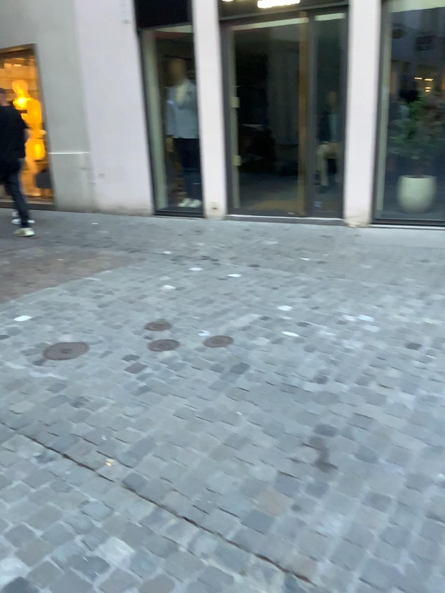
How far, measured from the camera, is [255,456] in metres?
2.11

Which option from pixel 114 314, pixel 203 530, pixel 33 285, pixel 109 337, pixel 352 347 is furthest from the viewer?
pixel 33 285

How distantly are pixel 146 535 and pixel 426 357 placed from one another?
180 centimetres

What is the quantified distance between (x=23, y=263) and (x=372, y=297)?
321 centimetres

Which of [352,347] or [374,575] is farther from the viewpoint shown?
[352,347]

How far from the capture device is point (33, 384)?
9.00ft

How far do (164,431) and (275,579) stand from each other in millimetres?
867

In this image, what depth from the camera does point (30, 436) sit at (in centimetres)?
230

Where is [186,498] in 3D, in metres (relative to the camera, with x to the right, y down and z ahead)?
(-0.13, 0.72, 1.90)

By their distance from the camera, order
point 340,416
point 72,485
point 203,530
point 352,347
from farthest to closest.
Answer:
1. point 352,347
2. point 340,416
3. point 72,485
4. point 203,530

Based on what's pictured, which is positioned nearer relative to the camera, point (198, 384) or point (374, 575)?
point (374, 575)

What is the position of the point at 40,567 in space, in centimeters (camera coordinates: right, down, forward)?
(-55, 82, 162)

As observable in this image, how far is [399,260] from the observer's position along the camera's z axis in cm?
471

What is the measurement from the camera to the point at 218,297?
385 cm

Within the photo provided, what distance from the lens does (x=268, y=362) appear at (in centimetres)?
285

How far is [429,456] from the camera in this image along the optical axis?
2040mm

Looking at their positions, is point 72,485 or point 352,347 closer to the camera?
point 72,485

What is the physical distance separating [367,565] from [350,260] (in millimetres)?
3414

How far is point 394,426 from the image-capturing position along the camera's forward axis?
7.33ft

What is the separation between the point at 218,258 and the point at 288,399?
8.59 feet

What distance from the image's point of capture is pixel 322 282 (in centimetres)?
412

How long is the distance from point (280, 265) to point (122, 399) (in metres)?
2.43

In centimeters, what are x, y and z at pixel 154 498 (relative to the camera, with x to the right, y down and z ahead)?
(-24, 72, 191)
